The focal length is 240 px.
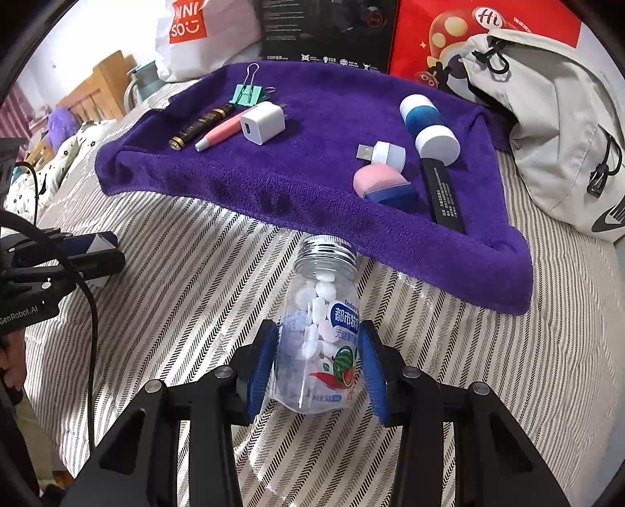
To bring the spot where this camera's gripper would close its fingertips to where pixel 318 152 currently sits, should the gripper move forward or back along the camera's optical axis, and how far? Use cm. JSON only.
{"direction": "forward", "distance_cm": 4.9}

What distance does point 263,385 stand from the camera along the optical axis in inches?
3.17

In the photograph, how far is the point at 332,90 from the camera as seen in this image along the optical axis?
8.83 inches

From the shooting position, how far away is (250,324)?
12.6 cm

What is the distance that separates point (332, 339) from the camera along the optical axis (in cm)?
9.5

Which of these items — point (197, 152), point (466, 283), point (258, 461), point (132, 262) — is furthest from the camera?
point (197, 152)

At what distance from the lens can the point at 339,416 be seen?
0.344 feet

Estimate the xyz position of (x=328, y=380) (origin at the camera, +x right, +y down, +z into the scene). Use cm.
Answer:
(0.4, 4.6, 8.8)

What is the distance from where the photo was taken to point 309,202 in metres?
0.121

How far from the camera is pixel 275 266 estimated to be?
14.1cm

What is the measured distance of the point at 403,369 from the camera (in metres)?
0.078

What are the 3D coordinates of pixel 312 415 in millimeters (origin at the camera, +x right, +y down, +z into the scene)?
(-3, 77, 105)

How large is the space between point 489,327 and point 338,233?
113mm

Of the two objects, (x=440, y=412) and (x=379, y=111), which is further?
(x=379, y=111)

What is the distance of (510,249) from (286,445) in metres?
0.159

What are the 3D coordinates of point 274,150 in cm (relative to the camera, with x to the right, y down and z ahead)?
(-3.5, -9.5, 18.0)

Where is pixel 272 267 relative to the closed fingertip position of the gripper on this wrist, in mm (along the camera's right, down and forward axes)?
(-28, -35, 12)

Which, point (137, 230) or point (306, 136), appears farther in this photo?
point (306, 136)

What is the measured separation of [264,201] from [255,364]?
0.294 ft

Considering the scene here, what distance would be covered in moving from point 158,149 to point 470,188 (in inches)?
11.72

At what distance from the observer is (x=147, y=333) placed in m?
0.122

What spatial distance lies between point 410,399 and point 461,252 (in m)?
0.077

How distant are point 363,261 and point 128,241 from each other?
184mm

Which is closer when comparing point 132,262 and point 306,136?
point 132,262

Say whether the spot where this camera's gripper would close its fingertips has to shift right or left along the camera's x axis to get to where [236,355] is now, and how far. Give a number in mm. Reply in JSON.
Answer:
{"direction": "left", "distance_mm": 33}

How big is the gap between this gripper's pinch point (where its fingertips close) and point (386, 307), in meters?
0.040

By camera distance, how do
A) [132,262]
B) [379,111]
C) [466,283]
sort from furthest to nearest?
1. [379,111]
2. [132,262]
3. [466,283]
